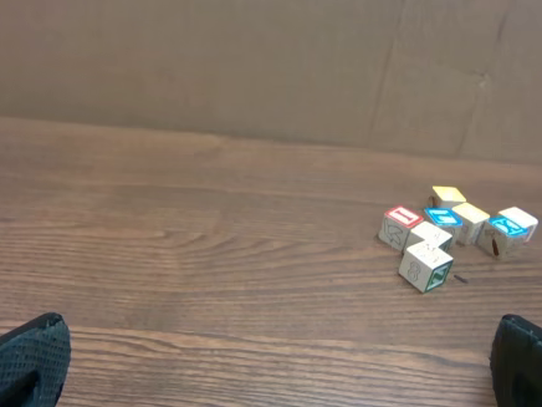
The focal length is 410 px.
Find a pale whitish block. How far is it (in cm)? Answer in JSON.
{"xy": [427, 263], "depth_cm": 34.9}
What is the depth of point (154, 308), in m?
0.314
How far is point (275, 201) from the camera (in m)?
0.470
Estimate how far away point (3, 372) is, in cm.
7.4
